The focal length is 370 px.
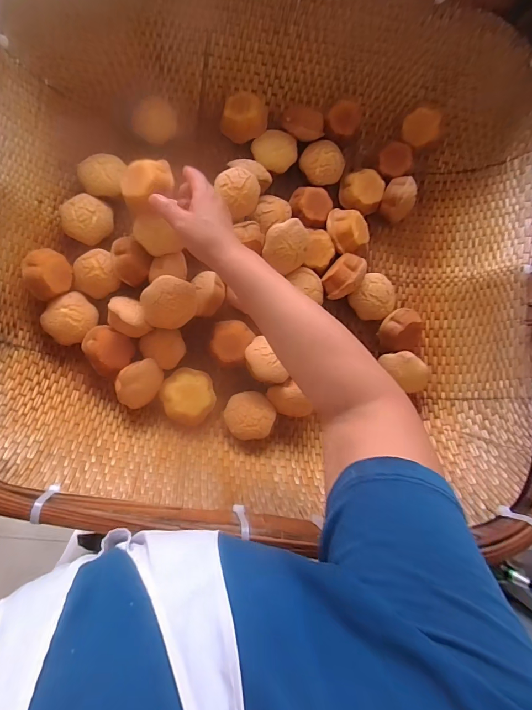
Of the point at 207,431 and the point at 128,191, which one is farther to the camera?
the point at 207,431

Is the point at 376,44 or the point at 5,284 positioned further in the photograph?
the point at 376,44

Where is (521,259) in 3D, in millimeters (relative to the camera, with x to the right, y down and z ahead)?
(335, -133, 556)

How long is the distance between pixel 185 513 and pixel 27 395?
273mm

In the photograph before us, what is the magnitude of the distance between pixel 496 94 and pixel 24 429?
808 mm

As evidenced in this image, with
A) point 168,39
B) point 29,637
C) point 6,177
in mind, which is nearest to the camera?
point 29,637

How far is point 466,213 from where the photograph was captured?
629 millimetres

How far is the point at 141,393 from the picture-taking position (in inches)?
19.78

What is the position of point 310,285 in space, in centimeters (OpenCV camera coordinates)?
(5.7, -10.6, 56.1)

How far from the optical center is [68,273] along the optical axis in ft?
1.58

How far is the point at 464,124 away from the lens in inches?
23.92

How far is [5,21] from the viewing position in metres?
0.39

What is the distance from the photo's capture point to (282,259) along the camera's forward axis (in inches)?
20.97

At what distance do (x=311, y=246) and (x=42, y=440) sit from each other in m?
0.47

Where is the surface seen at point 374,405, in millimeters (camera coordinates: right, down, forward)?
(82, 40, 321)

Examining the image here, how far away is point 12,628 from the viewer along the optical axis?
0.24 meters

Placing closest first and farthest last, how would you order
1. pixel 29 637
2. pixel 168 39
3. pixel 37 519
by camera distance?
1. pixel 29 637
2. pixel 37 519
3. pixel 168 39

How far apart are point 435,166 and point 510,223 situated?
15.2 centimetres

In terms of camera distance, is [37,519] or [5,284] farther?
[5,284]

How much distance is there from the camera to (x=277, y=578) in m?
0.27

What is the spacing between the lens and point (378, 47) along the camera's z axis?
555mm

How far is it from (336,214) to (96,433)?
48.1cm

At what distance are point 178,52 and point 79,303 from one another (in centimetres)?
41.5
